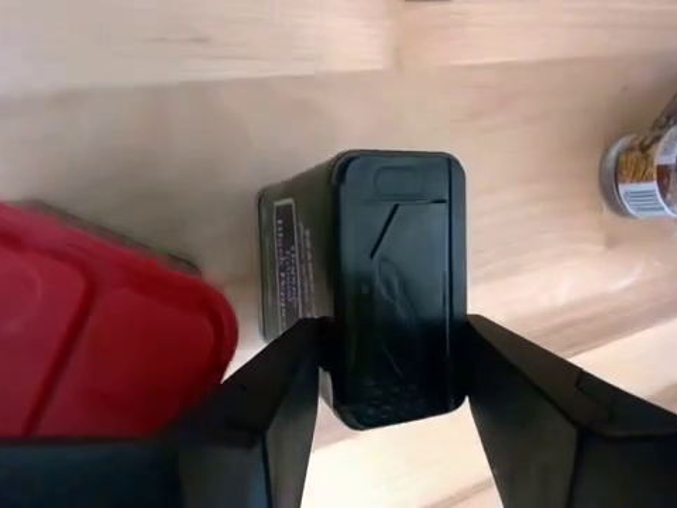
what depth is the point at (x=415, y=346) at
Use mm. around 95 millimeters
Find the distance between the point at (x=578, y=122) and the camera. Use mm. around 215 millimeters
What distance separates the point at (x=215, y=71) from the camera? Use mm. around 157 millimeters
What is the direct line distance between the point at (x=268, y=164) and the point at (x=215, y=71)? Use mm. around 36 millimeters
